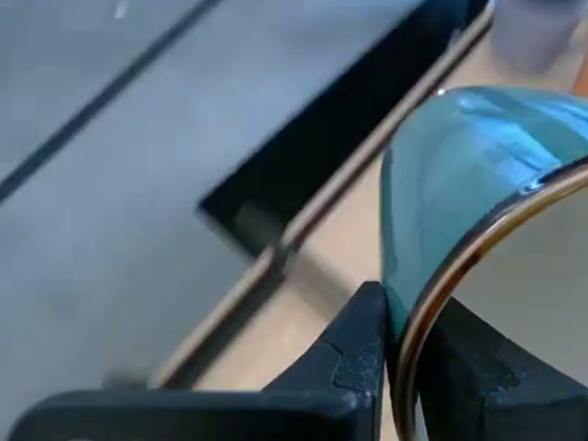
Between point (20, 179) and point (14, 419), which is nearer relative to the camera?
point (14, 419)

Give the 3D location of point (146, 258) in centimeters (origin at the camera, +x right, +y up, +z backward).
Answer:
(-43.7, -11.3, -143.0)

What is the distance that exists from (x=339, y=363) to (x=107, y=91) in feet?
5.972

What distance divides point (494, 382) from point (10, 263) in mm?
1693

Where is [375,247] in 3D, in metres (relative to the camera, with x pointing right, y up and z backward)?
(0.080, -0.026, -0.432)

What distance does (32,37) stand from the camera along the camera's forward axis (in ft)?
6.052

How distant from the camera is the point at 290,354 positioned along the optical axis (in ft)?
1.484

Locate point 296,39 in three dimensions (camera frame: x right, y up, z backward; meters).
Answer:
(0.012, 0.661, -1.664)

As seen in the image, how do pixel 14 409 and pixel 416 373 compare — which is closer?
pixel 416 373

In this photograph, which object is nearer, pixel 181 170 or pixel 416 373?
pixel 416 373

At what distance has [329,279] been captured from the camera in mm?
429

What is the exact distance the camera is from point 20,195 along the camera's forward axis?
1592 mm

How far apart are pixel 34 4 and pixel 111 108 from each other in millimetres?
641

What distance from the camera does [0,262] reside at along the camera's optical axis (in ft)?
4.935

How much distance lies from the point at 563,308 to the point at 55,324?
1.511 meters

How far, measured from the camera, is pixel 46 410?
0.124 feet

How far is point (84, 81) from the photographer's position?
172.5 cm

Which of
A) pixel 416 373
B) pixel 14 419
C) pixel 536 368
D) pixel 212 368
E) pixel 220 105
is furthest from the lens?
pixel 220 105

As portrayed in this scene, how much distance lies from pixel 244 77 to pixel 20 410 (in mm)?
1204

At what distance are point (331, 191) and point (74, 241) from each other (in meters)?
1.248

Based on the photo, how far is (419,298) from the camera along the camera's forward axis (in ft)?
0.255

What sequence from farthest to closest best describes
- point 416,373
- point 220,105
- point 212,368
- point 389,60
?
point 220,105
point 389,60
point 212,368
point 416,373

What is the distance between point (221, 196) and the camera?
0.721 meters
